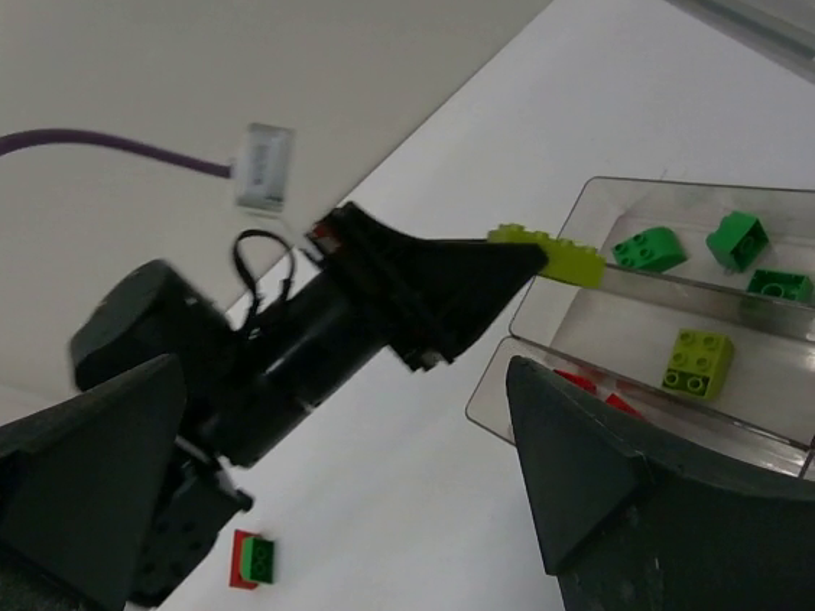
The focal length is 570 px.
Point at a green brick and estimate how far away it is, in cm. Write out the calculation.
Pixel: (701, 357)
Edge pixels: (689, 395), (708, 332)
Apparent size = √((708 - 689)² + (395 - 332)²) = 66 px
True size ≈ 4.6 cm
Depth = focal length × true size / apparent size = 570 × 4.6 / 66 = 39.7 cm
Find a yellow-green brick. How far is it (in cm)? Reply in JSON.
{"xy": [575, 265], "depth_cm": 33.0}
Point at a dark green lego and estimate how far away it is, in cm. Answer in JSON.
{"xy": [652, 250], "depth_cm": 45.9}
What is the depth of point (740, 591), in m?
0.059
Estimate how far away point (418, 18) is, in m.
0.738
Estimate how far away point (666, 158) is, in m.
0.512
